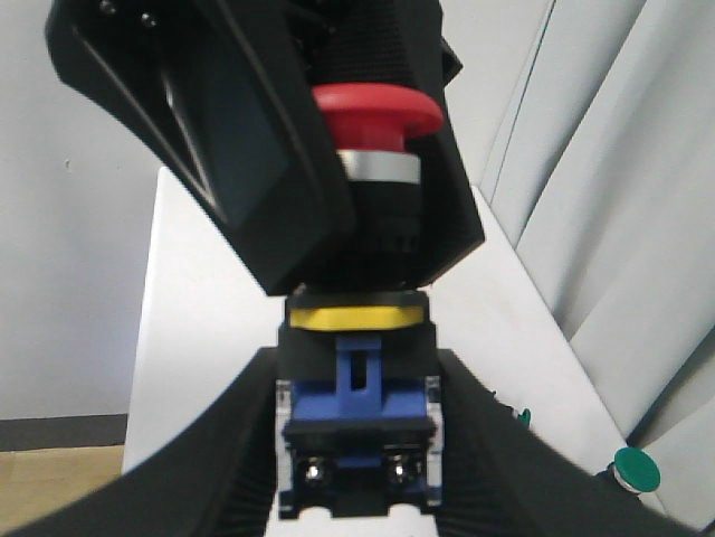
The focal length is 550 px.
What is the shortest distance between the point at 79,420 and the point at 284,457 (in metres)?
1.22

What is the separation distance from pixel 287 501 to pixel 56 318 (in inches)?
38.83

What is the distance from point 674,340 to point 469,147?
1.365 feet

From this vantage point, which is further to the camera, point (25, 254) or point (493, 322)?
point (25, 254)

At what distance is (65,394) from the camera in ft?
3.50

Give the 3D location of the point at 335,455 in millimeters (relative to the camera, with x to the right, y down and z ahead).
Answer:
(-3, 33, 92)

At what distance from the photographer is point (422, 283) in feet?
0.39

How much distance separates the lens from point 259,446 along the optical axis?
0.249 feet

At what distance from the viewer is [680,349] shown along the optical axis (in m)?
0.50

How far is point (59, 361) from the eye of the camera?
3.269 feet

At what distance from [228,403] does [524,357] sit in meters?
0.59

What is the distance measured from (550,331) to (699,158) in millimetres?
266

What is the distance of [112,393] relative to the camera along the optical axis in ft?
3.57

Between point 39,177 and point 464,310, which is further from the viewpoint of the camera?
point 39,177

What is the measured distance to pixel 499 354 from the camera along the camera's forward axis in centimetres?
62.5

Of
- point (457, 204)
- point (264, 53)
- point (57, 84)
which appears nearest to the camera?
point (264, 53)

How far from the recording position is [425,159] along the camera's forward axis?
11.2 cm

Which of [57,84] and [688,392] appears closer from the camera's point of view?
[688,392]

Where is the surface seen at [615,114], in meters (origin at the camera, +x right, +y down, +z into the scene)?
(0.262, -0.141, 0.556)

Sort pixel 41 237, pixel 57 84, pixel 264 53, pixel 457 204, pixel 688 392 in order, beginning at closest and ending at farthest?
pixel 264 53
pixel 457 204
pixel 688 392
pixel 57 84
pixel 41 237

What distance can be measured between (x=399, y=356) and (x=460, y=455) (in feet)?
0.07

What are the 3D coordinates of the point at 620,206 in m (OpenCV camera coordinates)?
(0.288, -0.053, 0.598)

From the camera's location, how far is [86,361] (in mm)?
1009
